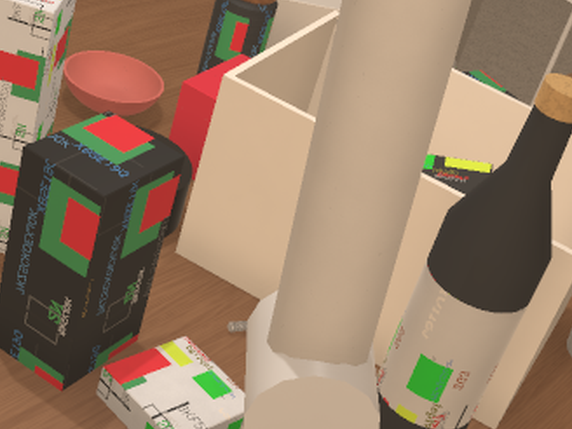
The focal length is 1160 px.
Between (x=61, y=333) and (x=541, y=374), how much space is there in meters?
0.415

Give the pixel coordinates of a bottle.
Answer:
[475,288]

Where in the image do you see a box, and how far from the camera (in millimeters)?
(173, 400), 786 millimeters

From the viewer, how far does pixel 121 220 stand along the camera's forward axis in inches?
29.47

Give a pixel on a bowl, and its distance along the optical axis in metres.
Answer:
(112, 82), 1.161 metres

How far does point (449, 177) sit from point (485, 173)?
30 mm

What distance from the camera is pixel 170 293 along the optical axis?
3.032 feet

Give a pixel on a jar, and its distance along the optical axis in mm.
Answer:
[239, 16], 1151 mm

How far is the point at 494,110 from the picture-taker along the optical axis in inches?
39.38

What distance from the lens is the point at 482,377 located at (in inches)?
31.24

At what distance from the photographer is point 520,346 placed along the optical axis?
2.796ft

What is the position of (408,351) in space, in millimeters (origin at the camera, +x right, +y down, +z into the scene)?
(85, 95, 796)

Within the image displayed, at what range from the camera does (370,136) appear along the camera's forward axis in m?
0.539

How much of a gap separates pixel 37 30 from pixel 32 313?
19.2 centimetres

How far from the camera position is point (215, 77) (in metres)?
1.054

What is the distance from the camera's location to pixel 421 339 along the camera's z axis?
0.785 m

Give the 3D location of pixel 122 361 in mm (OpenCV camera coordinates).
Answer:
(-112, 102, 804)

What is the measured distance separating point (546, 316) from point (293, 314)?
291mm
